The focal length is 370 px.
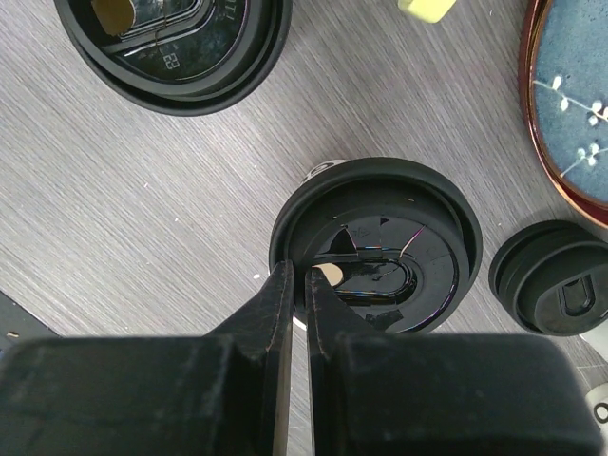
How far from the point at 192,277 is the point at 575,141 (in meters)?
0.304

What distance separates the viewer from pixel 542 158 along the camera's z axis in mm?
241

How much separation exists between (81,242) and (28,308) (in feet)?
0.305

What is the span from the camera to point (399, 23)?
0.777ft

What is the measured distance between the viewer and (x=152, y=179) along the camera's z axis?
280 mm

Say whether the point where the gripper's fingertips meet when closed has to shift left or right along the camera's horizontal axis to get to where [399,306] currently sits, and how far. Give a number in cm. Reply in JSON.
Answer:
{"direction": "right", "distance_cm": 4.0}

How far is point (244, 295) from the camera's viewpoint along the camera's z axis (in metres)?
0.325

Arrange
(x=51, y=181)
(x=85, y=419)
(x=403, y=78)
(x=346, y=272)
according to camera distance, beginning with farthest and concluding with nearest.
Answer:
(x=51, y=181) → (x=403, y=78) → (x=346, y=272) → (x=85, y=419)

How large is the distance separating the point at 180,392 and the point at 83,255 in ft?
1.068

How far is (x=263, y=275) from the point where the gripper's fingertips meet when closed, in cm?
17.2

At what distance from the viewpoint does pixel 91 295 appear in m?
0.325

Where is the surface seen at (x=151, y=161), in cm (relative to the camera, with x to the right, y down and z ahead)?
(-11.4, -4.9, 27.5)

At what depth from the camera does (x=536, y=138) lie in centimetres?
23.4

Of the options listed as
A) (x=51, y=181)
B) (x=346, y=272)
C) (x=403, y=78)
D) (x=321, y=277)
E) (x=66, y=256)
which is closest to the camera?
(x=321, y=277)

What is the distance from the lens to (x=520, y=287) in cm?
27.9

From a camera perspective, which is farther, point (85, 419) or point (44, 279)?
point (44, 279)

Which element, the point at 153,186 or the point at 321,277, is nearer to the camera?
the point at 321,277

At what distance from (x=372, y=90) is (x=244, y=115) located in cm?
9.1

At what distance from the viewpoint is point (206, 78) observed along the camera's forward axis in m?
0.138

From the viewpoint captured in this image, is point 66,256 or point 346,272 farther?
point 66,256

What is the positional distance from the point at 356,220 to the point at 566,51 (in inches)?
7.90

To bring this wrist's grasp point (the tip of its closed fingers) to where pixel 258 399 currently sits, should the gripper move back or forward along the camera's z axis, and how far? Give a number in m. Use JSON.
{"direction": "back", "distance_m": 0.091}

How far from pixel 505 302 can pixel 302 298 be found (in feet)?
0.735

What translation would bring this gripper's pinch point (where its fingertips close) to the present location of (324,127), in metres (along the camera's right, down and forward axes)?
(0.016, -0.089, 0.116)

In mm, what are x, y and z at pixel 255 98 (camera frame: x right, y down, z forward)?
(-35, -89, 256)

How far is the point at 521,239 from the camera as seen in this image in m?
0.293

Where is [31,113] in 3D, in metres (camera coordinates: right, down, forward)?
(-0.193, -0.081, 0.260)
